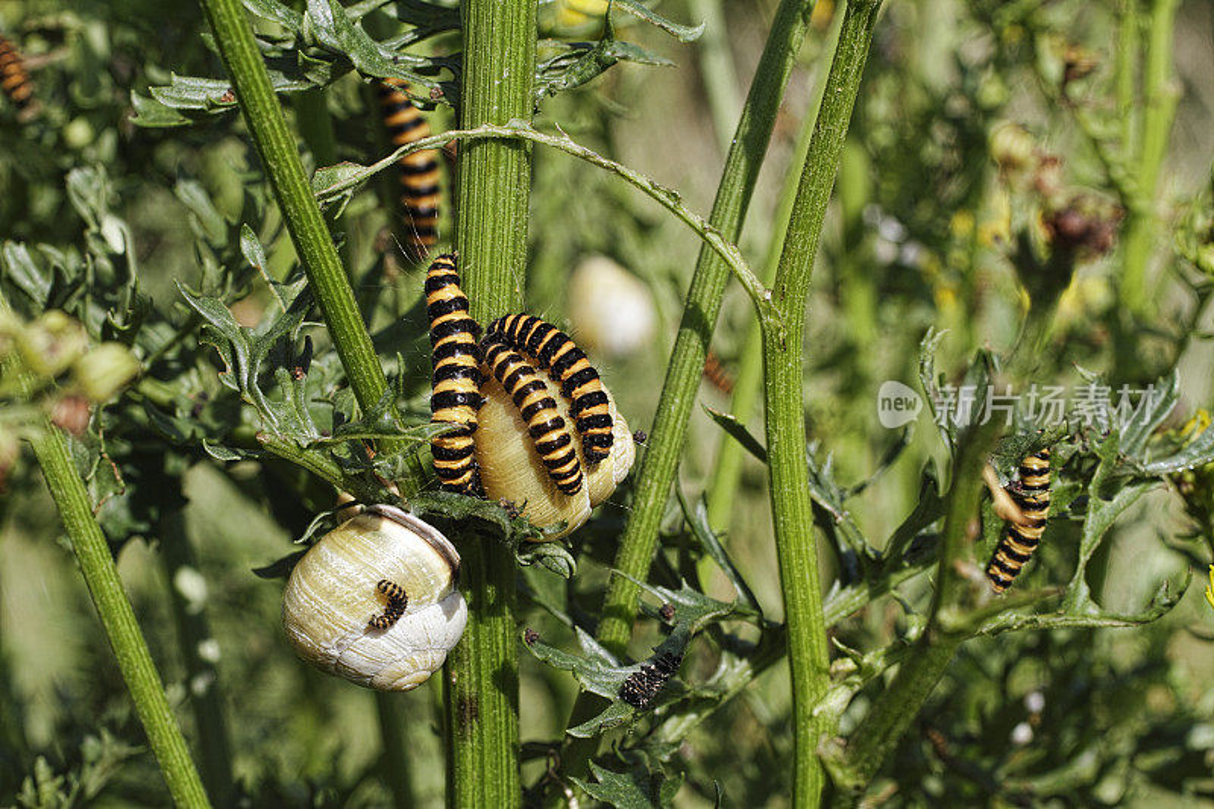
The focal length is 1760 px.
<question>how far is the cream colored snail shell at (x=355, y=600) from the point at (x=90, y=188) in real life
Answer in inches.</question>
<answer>4 inches</answer>
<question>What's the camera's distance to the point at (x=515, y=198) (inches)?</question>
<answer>7 inches</answer>
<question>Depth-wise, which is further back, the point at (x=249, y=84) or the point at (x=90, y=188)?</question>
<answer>the point at (x=90, y=188)</answer>
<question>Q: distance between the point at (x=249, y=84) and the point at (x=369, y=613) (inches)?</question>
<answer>2 inches</answer>
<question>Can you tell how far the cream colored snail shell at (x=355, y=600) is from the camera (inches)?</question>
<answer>7 inches</answer>
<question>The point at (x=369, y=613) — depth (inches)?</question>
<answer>7 inches</answer>
